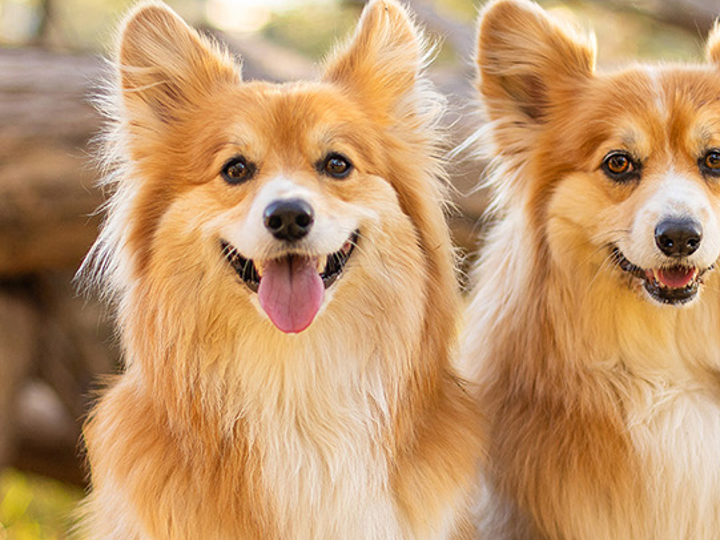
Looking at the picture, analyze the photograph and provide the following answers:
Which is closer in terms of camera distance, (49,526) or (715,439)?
(715,439)

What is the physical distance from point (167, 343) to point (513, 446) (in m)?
0.93

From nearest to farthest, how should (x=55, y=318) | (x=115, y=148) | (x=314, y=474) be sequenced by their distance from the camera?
(x=314, y=474), (x=115, y=148), (x=55, y=318)

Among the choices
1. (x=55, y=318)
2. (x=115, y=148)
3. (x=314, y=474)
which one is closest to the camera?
(x=314, y=474)

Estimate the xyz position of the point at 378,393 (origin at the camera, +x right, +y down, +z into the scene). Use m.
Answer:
(0.05, 0.29, 2.77)

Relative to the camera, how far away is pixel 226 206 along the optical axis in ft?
9.37

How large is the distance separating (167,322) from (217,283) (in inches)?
6.0

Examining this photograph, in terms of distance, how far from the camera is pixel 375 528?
2668mm

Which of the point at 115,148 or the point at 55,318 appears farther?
the point at 55,318

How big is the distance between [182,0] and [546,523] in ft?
48.2

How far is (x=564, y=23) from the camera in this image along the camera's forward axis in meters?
3.33

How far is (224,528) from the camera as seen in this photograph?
2689mm

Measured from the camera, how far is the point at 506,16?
3.26 m

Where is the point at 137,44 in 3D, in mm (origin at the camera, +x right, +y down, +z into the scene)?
(-568, -575, 3134)

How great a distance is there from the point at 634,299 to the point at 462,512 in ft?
2.35

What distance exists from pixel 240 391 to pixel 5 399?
12.8 feet

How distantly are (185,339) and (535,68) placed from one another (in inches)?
50.4

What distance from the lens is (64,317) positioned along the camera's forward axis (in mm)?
6402

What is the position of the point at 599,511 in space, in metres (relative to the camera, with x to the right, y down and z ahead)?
(0.60, 0.60, 2.85)

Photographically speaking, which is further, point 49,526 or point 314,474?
point 49,526

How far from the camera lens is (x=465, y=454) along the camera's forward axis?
278cm

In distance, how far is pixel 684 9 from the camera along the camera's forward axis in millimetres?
9722

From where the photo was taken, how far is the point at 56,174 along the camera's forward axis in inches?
225
